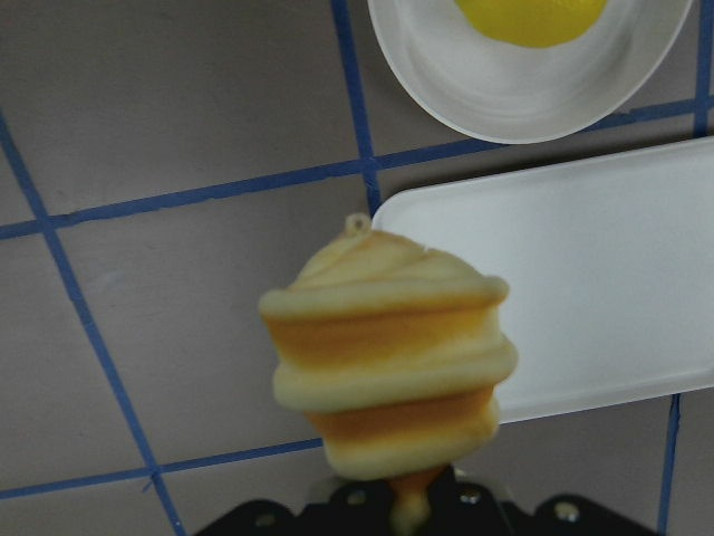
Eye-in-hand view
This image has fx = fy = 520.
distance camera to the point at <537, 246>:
0.399 m
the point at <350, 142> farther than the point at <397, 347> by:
0.262 m
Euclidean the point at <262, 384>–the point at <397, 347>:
0.363 m
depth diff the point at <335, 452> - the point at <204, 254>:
-0.282 m
